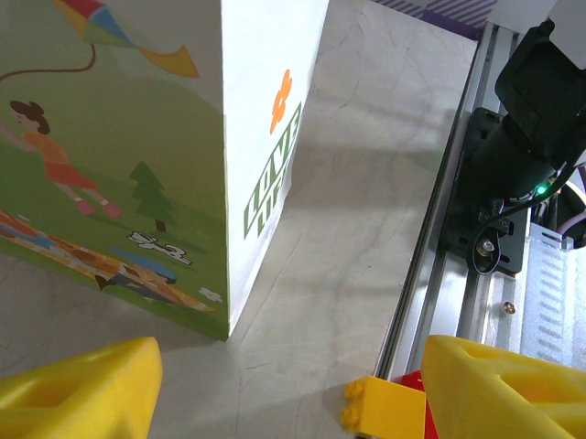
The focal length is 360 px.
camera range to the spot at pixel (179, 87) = 8.1 cm.
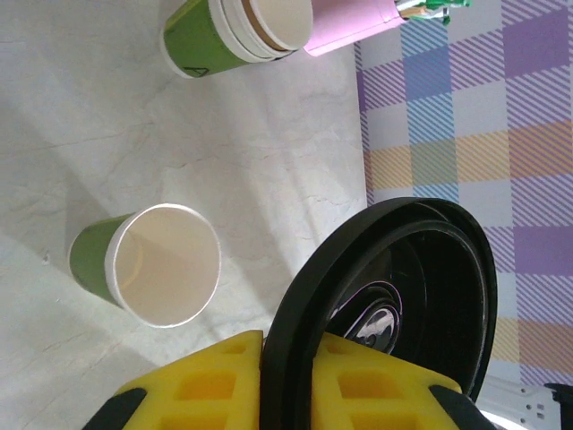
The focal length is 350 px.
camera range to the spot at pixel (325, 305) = 7.1 cm.
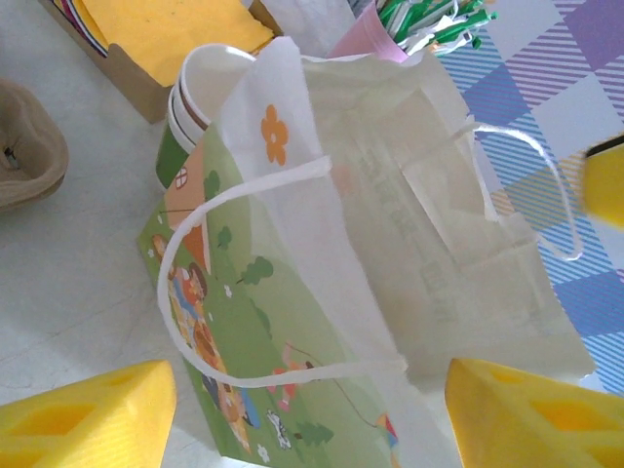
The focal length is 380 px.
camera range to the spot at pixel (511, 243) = 22.6 cm.
